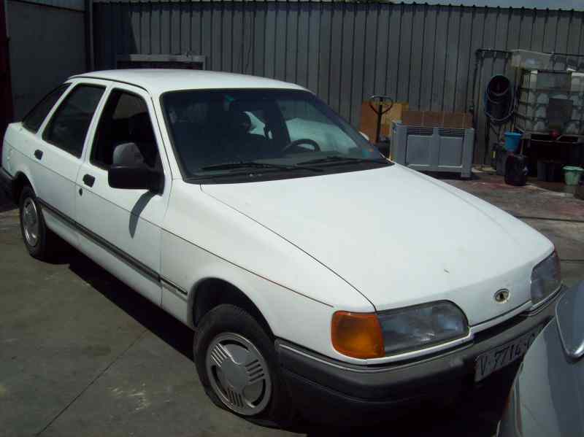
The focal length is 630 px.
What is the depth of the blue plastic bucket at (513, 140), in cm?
1014.1
